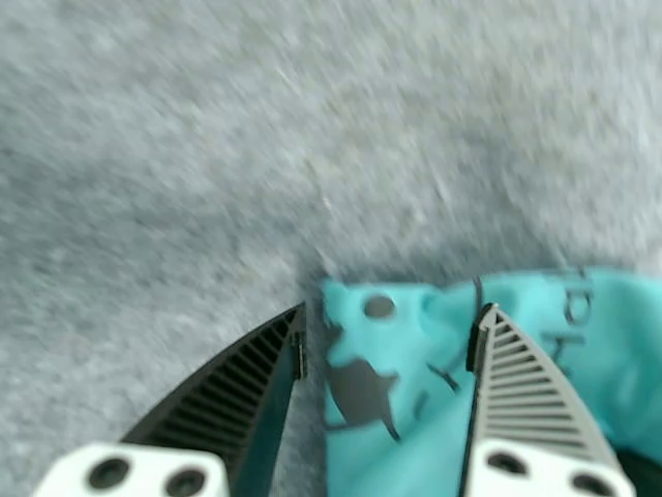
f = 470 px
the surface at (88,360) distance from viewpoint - 15.4 centimetres
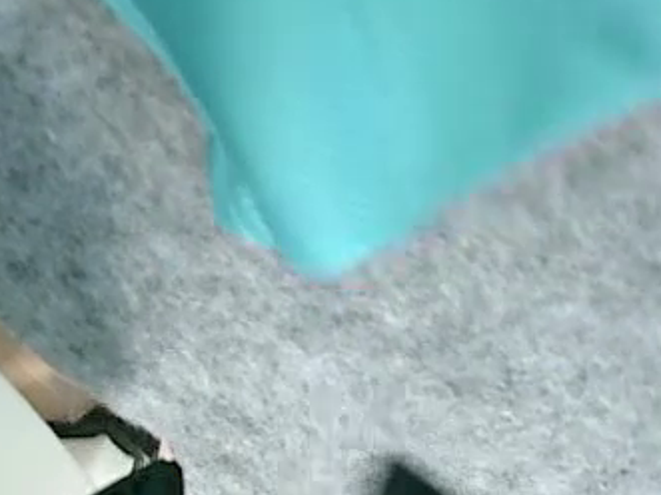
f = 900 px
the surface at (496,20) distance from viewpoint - 14.7 centimetres
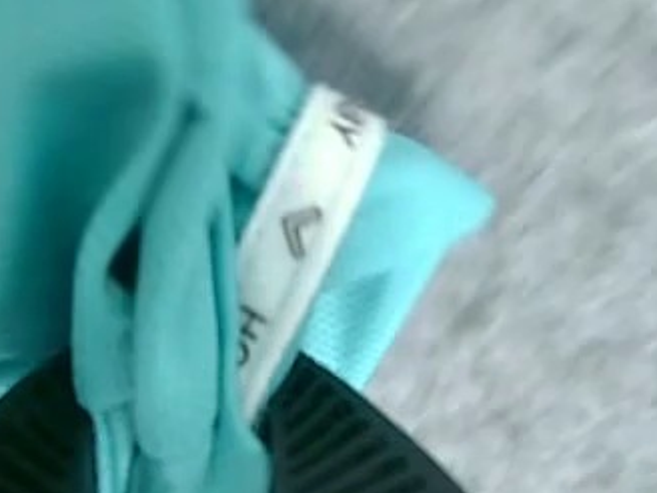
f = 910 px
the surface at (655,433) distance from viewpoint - 15.4 centimetres
